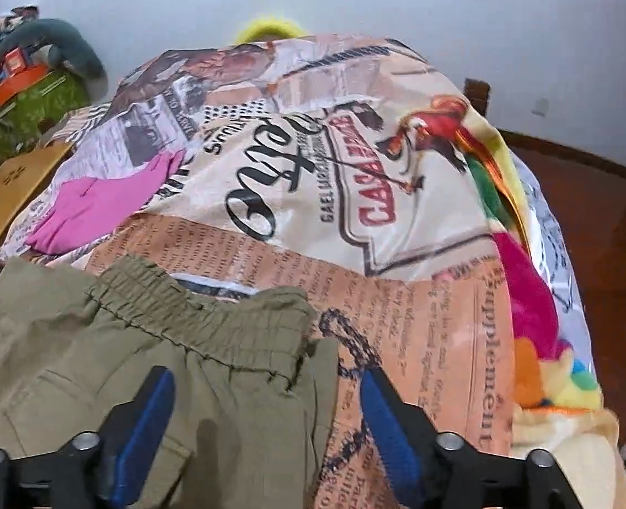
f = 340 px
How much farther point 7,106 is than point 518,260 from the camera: sixty-four centimetres.
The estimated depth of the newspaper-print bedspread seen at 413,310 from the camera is twenty-eight centimetres.
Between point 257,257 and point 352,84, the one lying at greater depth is point 352,84.
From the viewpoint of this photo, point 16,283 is twenty-two centimetres away.
